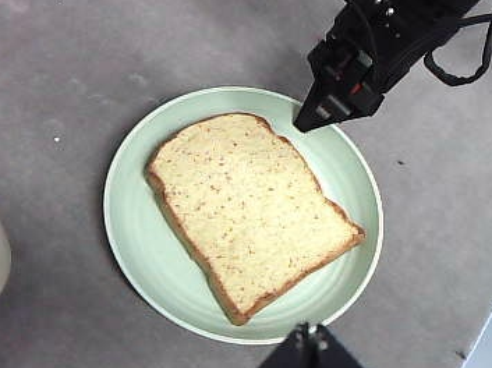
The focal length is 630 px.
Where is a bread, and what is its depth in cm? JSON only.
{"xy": [241, 200], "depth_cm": 46.0}
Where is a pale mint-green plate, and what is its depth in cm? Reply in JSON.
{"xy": [158, 266], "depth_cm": 43.3}
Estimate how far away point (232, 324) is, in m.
0.43
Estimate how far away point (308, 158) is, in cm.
49.6
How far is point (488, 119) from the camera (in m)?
0.57
